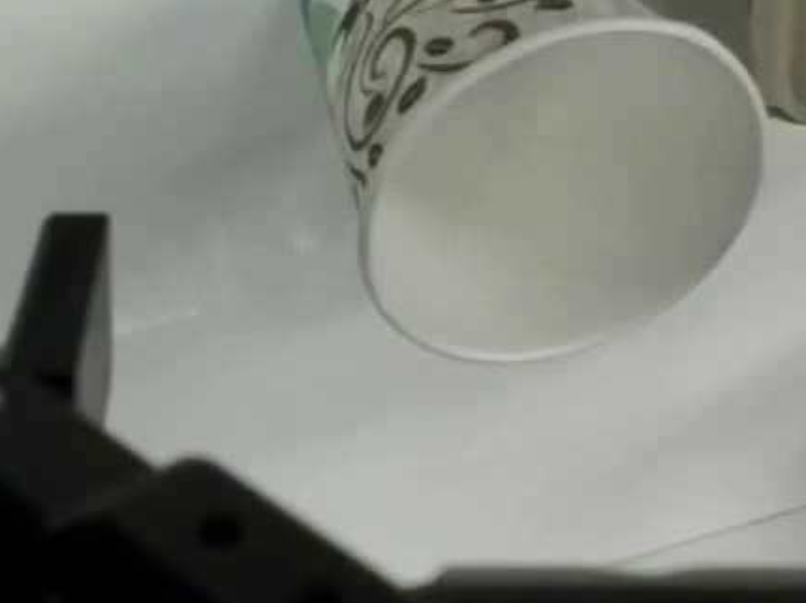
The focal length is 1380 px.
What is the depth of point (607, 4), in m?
0.272
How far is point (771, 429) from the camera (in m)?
0.532
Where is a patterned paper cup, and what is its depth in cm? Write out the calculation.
Location: (545, 113)
Opposite edges: (338, 143), (724, 50)
Span in pixels = sqrt((724 - 338)**2 + (143 - 50)**2) = 397 px
Real span ~ 7.9 cm
Distance from the camera = focal length * real span / span in pixels = 1380 * 7.9 / 397 = 27.5 cm
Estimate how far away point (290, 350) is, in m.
0.453
